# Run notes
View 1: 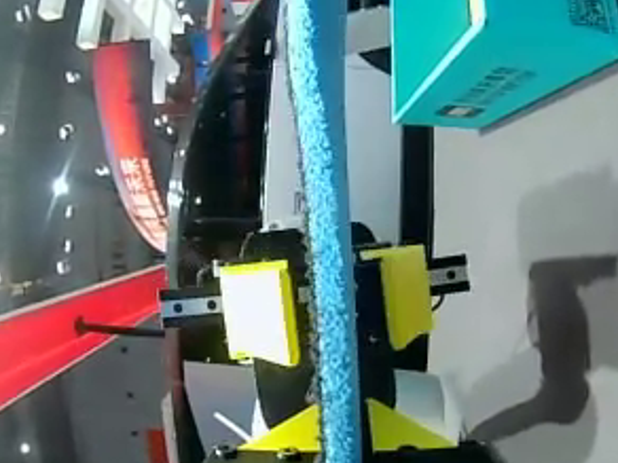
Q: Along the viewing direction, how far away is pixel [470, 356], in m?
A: 0.68 m
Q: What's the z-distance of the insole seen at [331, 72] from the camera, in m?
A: 0.07 m
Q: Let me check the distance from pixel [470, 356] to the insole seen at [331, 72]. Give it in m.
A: 0.70 m
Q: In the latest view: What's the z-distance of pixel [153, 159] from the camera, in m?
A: 6.30 m
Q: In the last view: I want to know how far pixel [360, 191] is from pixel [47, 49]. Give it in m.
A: 5.37 m
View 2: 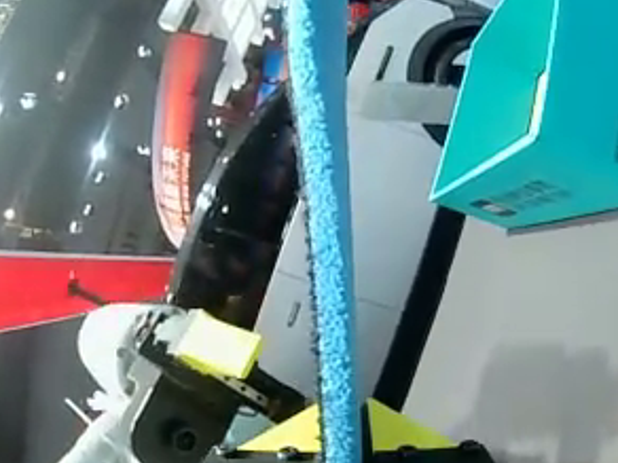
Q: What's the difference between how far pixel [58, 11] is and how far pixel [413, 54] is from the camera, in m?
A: 1.98 m
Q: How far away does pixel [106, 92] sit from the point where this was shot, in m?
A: 5.91 m
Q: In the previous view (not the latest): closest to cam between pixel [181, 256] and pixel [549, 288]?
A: Pixel [549, 288]
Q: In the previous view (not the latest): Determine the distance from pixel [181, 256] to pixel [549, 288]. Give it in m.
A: 2.48 m
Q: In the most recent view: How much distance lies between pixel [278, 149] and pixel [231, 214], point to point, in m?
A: 0.49 m
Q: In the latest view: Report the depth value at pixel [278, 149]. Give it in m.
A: 2.73 m
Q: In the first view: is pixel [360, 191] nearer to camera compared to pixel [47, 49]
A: Yep
